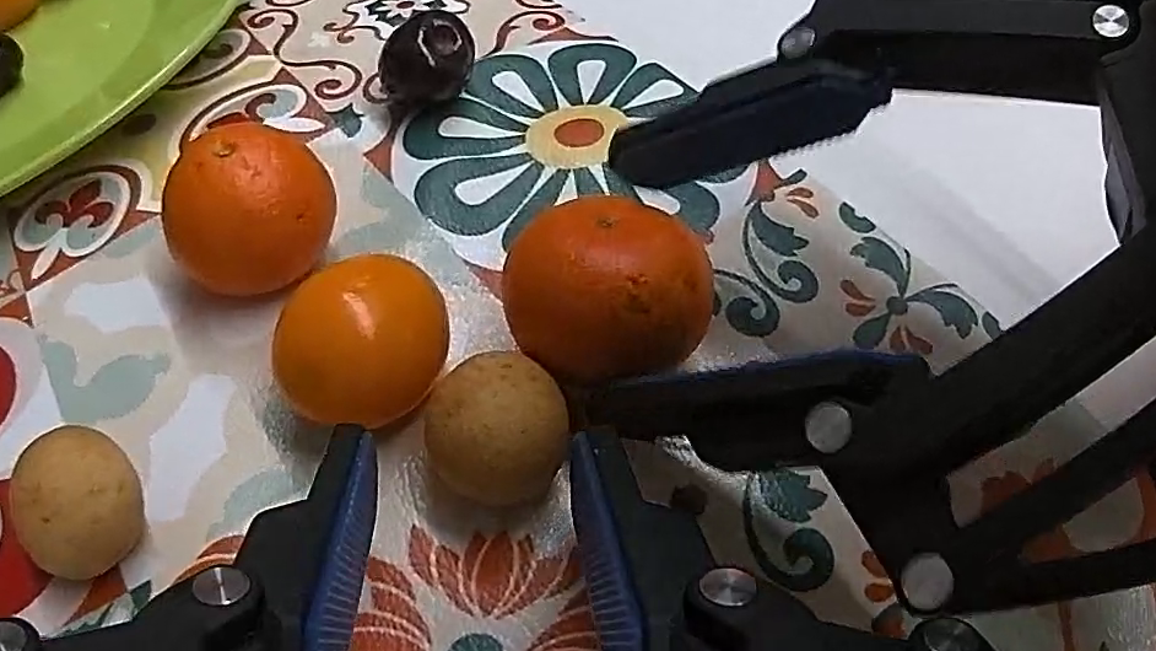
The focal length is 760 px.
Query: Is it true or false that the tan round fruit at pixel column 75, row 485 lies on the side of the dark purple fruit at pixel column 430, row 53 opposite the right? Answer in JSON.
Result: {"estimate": "true"}
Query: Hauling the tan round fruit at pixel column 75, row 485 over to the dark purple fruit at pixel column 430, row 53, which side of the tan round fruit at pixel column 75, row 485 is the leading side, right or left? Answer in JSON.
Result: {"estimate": "right"}
